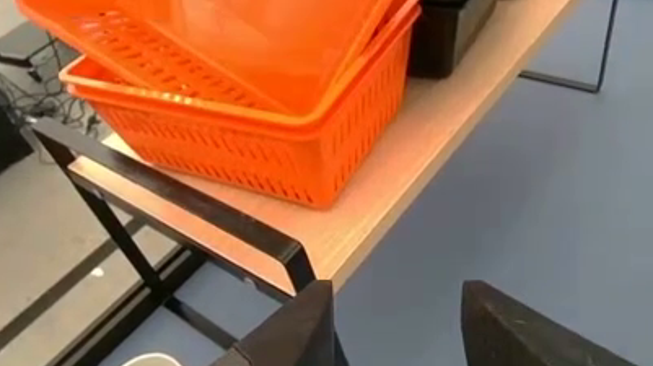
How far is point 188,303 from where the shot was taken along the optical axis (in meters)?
0.424

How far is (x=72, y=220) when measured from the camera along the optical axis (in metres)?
2.057

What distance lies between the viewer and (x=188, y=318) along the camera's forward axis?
0.413 metres

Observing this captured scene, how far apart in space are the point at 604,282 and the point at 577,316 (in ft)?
0.119

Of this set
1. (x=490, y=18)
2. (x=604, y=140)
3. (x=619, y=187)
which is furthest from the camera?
(x=604, y=140)

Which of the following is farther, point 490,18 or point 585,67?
point 585,67

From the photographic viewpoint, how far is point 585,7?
0.629 metres

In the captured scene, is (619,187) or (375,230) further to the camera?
(619,187)

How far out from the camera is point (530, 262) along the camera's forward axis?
1.252 feet

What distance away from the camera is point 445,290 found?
38.1 cm

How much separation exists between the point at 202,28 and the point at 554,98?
366 mm

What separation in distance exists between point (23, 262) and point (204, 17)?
1956 mm

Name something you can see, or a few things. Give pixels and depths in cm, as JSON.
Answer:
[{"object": "orange basket", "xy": [258, 121], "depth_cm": 21.5}]

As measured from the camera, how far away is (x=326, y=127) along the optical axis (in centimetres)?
21.4

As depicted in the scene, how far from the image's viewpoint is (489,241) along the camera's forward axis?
0.405 meters

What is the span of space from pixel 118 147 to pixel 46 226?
78.20 inches

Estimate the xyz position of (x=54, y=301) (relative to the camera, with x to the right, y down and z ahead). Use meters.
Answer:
(-0.892, 0.392, 1.743)

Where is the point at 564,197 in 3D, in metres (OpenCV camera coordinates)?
(0.194, 0.012, 0.422)
